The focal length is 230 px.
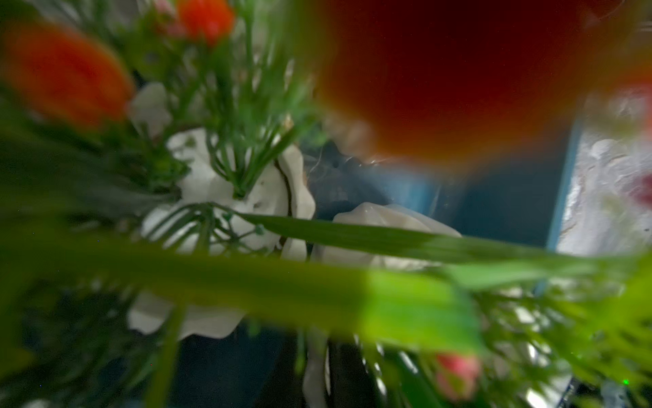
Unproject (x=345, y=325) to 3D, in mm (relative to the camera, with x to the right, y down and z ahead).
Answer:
(7, 35, 65)

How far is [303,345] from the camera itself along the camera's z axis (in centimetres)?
7.7

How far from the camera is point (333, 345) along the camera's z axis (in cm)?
7.7

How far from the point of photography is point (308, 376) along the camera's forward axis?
7.9 cm

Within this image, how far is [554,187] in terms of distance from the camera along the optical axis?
0.124 metres

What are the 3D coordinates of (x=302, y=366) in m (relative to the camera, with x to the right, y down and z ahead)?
(-0.006, 0.049, 0.069)

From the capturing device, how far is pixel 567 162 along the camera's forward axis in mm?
120

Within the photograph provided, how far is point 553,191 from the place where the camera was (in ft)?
0.405

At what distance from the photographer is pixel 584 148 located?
215 mm

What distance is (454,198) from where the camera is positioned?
18.5 cm

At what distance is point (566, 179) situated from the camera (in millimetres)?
121

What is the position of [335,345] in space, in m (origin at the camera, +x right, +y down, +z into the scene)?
(0.005, 0.048, 0.077)
